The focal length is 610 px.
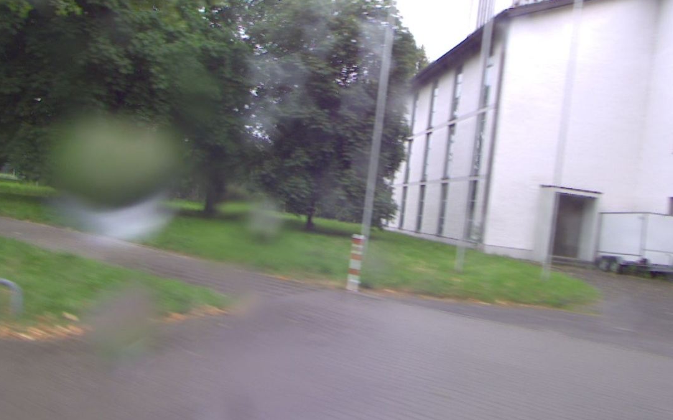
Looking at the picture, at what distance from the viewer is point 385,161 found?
23577 mm

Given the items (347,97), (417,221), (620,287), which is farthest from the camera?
(417,221)

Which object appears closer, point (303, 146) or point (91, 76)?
point (91, 76)

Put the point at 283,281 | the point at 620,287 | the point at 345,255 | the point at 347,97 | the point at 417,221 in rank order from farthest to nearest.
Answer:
the point at 417,221 → the point at 347,97 → the point at 620,287 → the point at 345,255 → the point at 283,281

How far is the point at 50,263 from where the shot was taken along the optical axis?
9.02 m

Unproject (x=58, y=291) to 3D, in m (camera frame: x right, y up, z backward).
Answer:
(-3.34, -0.94, -7.35)

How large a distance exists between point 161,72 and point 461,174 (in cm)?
1541

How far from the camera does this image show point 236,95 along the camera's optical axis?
25754 mm

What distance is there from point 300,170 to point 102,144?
7.30m

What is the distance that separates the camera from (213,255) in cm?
1235

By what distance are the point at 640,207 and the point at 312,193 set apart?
13.7 m

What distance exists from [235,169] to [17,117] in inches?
311

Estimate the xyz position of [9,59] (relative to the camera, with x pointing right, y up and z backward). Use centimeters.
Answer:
(-1169, 516, -2209)

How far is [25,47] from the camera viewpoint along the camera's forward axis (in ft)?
71.3

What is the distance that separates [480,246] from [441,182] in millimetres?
8284

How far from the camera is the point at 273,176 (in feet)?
74.8

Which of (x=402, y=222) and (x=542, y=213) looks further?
(x=402, y=222)

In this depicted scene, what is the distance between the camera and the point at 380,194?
22.6 m

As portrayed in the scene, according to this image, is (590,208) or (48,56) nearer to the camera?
(48,56)

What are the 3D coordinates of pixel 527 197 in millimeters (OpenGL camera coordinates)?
(7818, 498, -25154)

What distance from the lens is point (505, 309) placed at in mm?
10993

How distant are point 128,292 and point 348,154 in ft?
50.4

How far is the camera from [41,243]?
11964 mm
